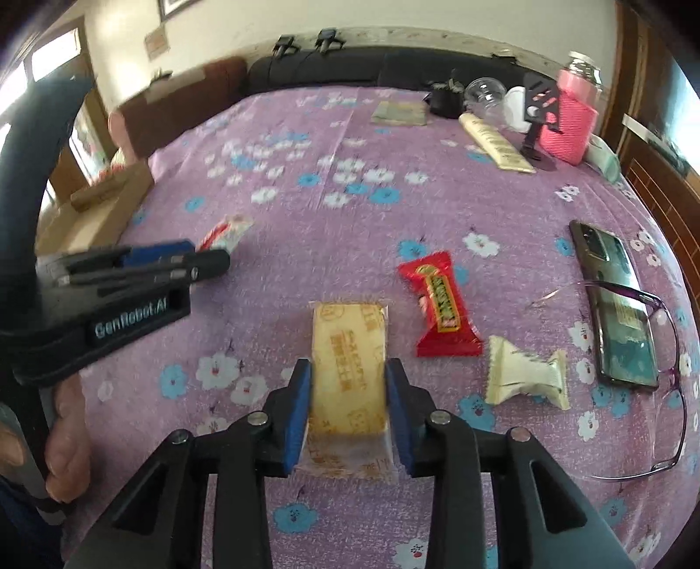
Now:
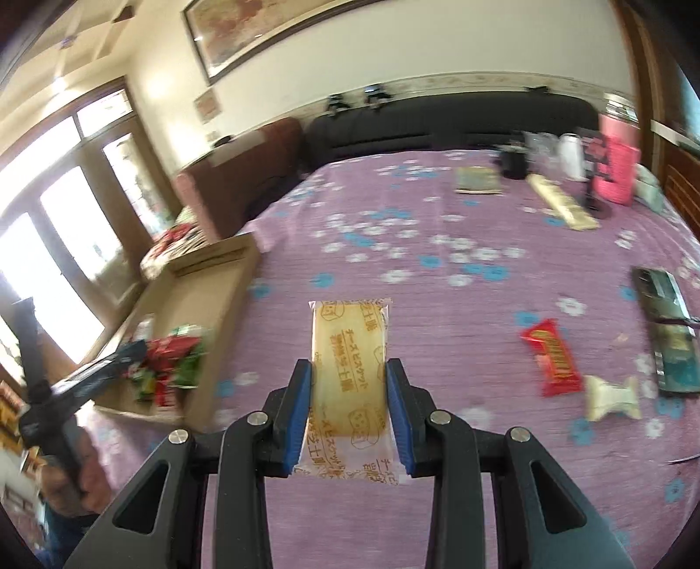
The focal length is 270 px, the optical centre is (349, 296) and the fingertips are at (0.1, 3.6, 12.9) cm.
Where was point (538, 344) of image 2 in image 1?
[420, 282]
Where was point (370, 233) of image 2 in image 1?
[258, 156]
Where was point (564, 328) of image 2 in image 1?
[466, 268]
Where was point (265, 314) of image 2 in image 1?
[136, 239]
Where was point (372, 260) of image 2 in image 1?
[249, 180]
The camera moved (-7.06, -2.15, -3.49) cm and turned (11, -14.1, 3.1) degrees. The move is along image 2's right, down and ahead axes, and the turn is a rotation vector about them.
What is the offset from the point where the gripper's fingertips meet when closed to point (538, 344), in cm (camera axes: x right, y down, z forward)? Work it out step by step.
Same point in image 1: (420, 282)
Lens distortion: too large to triangulate
Depth ≈ 16.8 cm
Right of the camera ≈ 14.6 cm
Down from the camera ≈ 3.7 cm
Offset = (right, down, depth) - fingertips = (14.6, 3.7, 16.8) - (0.1, 3.6, 12.9) = (14.5, 0.1, 3.9) cm
Between the fingers? no
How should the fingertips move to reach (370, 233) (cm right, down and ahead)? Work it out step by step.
Same point in image 1: (258, 156)
Lens distortion: too large to triangulate
Depth ≈ 36.0 cm
Right of the camera = (x - centre x) · depth / focal length = (370 - 349) · 36.0 / 270 = 2.8 cm
Down from the camera = (y - centre y) · depth / focal length = (233 - 296) · 36.0 / 270 = -8.4 cm
Offset = (right, down, depth) - fingertips = (2.8, -8.4, 36.0) - (0.1, 3.6, 12.9) = (2.7, -12.0, 23.1) cm
Between the fingers? no
